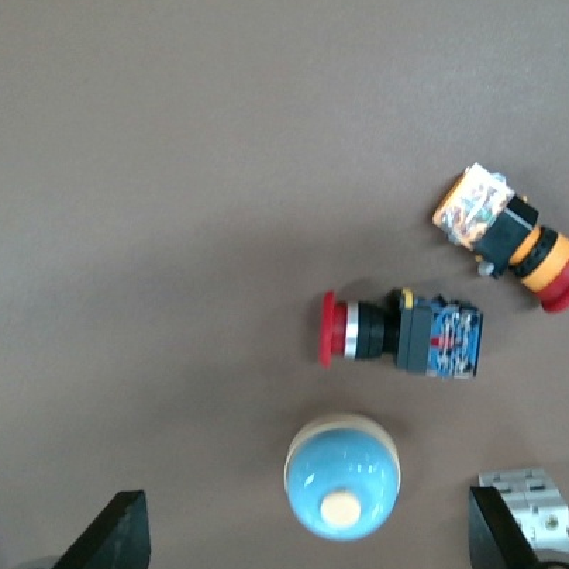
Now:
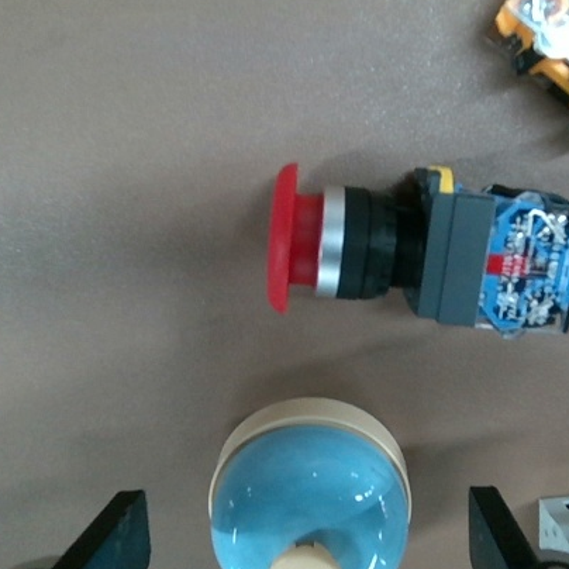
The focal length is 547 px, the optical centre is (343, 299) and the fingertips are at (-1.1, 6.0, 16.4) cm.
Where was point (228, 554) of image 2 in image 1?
[295, 496]
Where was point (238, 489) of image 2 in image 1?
[302, 463]
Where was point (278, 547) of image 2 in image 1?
[325, 492]
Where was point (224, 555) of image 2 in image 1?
[292, 496]
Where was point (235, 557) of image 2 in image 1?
[299, 497]
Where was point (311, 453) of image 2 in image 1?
[343, 443]
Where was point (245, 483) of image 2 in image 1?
[306, 460]
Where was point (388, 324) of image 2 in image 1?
[384, 371]
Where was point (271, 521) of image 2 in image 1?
[321, 480]
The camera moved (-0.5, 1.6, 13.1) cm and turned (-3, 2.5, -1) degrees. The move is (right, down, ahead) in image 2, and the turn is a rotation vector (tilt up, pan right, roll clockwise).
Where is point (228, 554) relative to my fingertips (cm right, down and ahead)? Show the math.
Match in image 1: (295, 496)
Lens distortion: small
With the camera's turn undone = (295, 496) rotated by (3, -2.5, 1) degrees = (269, 464)
Shift in y = 464 - 554 = -90 px
Pixels from centre = 464 - 299 = 165 px
Depth = (focal length × move down - pixels from centre × move ahead) / shift = (547 × 1.6 - 165 × 13.1) / (-90) = (875.2 - 2161.5) / (-90) = -1286.3 / (-90) = 14.3 cm
Right of the camera = (x - centre x) × depth / focal length = (228 - 343) × 14.3 / 547 = -3.0 cm
Down from the camera = (y - centre y) × depth / focal length = (554 - 299) × 14.3 / 547 = 6.7 cm
From the fingertips = (right, down, depth) - fingertips = (-3.0, 6.7, 14.3) - (-1.1, 6.0, 16.4) = (-1.9, 0.7, -2.1) cm
Between the fingers? yes
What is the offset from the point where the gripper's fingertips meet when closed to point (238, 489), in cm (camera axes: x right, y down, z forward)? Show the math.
Match in image 1: (302, 463)
Lens distortion: small
With the camera's turn undone = (302, 463) rotated by (3, -2.5, 1) degrees = (276, 432)
Shift in y = 432 - 489 = -57 px
Pixels from centre = 432 - 299 = 133 px
Depth = (focal length × move down - pixels from centre × move ahead) / shift = (547 × 1.6 - 133 × 13.1) / (-57) = (875.2 - 1742.3) / (-57) = -867.1 / (-57) = 15.2 cm
Right of the camera = (x - centre x) × depth / focal length = (238 - 343) × 15.2 / 547 = -2.9 cm
Down from the camera = (y - centre y) × depth / focal length = (489 - 299) × 15.2 / 547 = 5.3 cm
From the fingertips = (right, down, depth) - fingertips = (-2.9, 5.3, 15.2) - (-1.1, 6.0, 16.4) = (-1.8, -0.7, -1.2) cm
Between the fingers? yes
